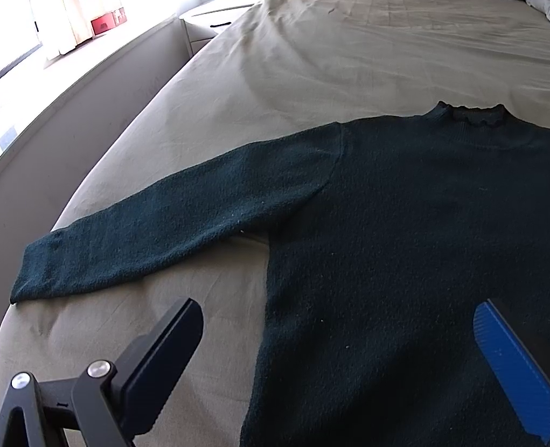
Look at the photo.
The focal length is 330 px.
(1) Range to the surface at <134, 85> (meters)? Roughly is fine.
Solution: It's about 1.34 meters away.
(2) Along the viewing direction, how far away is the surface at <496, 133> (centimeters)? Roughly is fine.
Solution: Looks like 34 centimeters.
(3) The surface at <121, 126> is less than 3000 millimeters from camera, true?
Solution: yes
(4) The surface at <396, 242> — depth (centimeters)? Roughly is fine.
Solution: Depth: 26 centimeters.
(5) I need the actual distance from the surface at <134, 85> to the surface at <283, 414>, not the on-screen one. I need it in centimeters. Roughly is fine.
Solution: ~152 centimeters
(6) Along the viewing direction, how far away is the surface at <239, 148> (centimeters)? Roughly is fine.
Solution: Depth: 39 centimeters.
